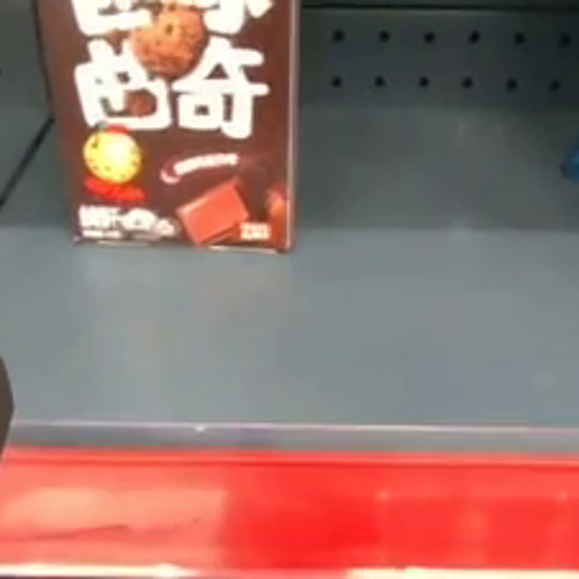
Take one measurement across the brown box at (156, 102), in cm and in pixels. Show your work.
Real size ≈ 9.2 cm
Endpoints: (55, 102), (293, 102)
Size in pixels = 293 − 55 = 238 px
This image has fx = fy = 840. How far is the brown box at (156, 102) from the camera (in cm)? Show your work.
Distance = focal length × real size ÷ size in pixels = 840 × 9.2 ÷ 238 = 32.5 cm
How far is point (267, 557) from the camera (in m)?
0.259
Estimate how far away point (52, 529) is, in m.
0.256
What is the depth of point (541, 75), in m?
0.481
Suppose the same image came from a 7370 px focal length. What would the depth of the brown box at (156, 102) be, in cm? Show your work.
Distance = focal length × real size ÷ size in pixels = 7370 × 9.2 ÷ 238 = 284.9 cm
